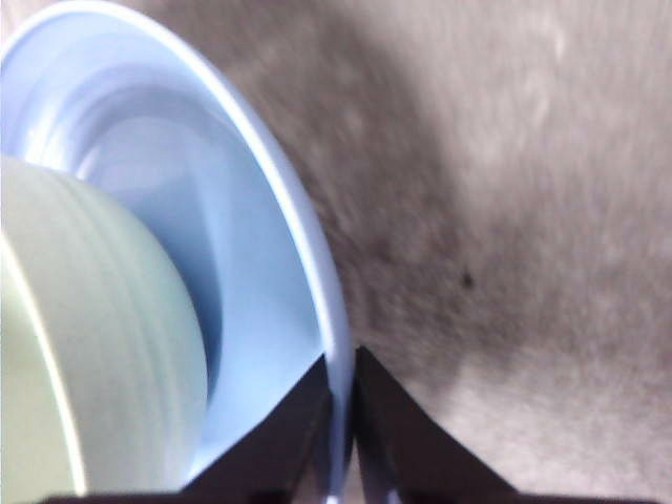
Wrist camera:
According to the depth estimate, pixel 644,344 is 10.6 centimeters from the camera.
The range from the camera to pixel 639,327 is 10.6 centimeters.
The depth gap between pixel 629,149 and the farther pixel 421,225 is 3.0 centimeters.
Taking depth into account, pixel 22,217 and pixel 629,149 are 12.8 centimeters apart.
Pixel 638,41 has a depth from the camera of 10.0 centimeters.
